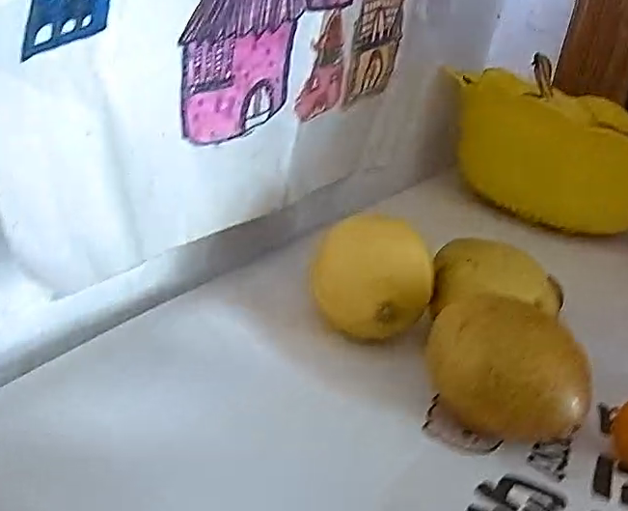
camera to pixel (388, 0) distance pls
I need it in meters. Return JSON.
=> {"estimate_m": 0.404}
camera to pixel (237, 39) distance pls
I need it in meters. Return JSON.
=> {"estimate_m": 0.285}
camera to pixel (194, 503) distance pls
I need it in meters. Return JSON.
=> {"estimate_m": 0.192}
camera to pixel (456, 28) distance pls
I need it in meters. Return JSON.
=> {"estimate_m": 0.563}
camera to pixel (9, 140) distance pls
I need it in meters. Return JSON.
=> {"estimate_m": 0.194}
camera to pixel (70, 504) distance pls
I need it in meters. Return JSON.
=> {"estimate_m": 0.174}
